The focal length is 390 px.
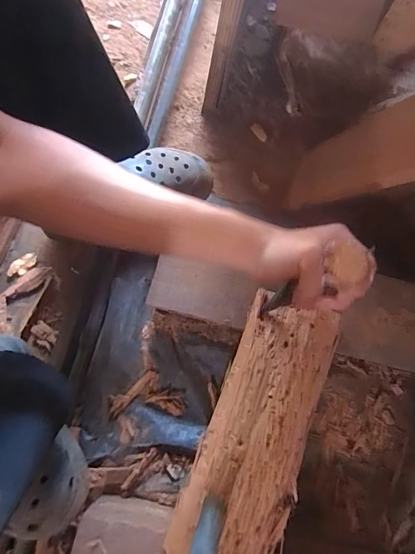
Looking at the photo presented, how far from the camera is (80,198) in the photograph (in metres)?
0.316

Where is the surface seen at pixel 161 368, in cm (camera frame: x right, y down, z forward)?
(-6.1, 12.5, 59.6)

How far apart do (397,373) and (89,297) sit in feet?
1.552

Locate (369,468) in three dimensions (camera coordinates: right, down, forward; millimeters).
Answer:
(225, 259, 547)

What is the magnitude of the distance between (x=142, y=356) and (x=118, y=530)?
0.643 ft

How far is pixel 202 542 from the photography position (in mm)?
358

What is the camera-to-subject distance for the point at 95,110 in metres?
0.419

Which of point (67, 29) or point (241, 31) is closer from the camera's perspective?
point (67, 29)

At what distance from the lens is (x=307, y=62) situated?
2.022 ft

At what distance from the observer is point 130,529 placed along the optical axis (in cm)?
51.0

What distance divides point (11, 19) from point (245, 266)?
28.6cm

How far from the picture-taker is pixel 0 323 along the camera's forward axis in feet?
2.067

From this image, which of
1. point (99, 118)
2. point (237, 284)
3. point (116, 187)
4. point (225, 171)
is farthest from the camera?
point (225, 171)

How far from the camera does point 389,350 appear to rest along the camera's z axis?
0.513 meters

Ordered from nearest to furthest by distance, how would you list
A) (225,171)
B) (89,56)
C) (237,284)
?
1. (89,56)
2. (237,284)
3. (225,171)

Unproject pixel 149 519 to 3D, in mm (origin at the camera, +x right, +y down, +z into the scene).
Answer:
(-63, 285, 528)

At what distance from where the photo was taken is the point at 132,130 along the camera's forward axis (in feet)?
1.482

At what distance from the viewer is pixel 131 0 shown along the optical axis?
74.7 cm

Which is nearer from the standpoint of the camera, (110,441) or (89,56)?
(89,56)

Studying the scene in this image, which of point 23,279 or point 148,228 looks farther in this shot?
point 23,279

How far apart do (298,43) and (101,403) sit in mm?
629

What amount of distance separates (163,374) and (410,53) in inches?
24.11

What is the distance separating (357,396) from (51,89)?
534 mm
